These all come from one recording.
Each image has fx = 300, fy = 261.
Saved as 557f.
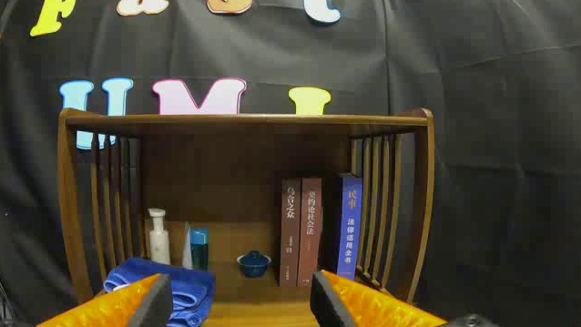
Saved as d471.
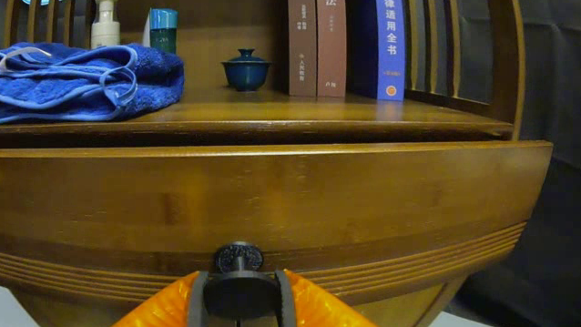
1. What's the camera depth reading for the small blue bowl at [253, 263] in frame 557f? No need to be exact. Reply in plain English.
Roughly 618 millimeters.
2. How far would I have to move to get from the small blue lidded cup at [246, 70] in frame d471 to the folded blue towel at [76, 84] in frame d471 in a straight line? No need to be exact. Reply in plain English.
Roughly 258 millimeters in a straight line.
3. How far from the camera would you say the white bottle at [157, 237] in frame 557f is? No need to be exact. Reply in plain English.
Maybe 569 millimeters.
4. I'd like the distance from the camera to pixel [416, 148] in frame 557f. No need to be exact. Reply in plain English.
I'd estimate 445 millimeters.
